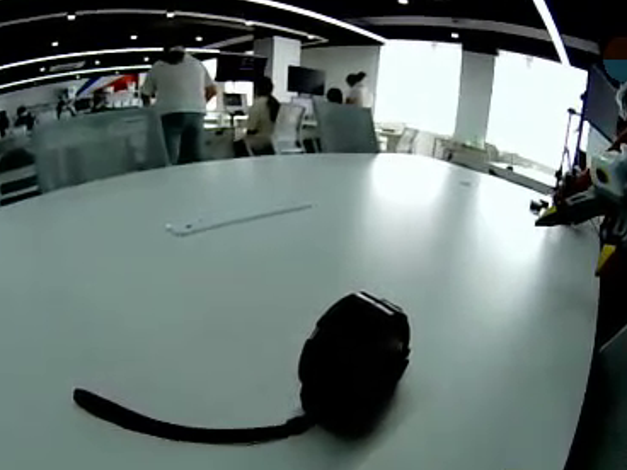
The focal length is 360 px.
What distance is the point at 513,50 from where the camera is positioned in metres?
4.73

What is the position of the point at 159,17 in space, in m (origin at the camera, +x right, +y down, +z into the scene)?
(-2.435, -3.797, 4.895)

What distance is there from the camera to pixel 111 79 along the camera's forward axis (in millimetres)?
5374

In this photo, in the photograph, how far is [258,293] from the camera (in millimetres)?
394

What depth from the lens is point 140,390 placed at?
240 mm

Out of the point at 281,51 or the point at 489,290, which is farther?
the point at 281,51

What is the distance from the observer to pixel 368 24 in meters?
5.94

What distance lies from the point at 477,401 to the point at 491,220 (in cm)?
65.3

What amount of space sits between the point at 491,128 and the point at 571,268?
5400 mm

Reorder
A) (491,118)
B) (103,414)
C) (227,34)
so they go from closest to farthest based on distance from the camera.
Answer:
(103,414) < (491,118) < (227,34)

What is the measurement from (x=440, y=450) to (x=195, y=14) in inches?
243.29

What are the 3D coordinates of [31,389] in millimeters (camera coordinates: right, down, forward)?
(-240, 117, 216)

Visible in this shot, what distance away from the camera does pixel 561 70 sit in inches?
165.44

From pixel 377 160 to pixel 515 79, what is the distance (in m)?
5.05

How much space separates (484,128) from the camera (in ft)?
17.05

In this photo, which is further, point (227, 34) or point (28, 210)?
point (227, 34)

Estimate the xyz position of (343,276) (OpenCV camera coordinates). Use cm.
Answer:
(3.7, 5.2, 45.1)

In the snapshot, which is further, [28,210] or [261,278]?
[28,210]

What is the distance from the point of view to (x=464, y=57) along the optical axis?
526.7 centimetres

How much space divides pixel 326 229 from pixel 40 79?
714.8cm

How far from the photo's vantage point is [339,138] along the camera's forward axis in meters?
1.73

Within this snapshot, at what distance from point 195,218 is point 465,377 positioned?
0.50 metres

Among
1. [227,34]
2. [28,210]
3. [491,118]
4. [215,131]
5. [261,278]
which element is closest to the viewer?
[261,278]
